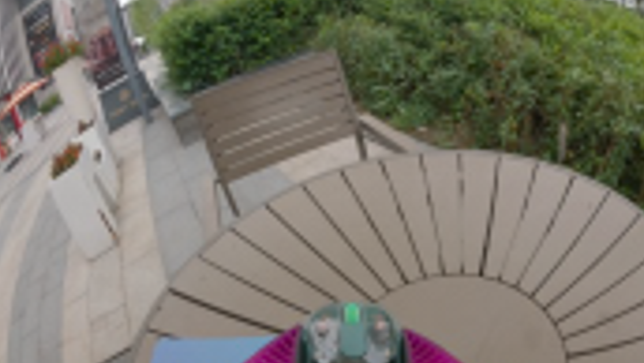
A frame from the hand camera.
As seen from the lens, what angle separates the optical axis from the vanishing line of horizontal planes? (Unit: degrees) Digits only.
34
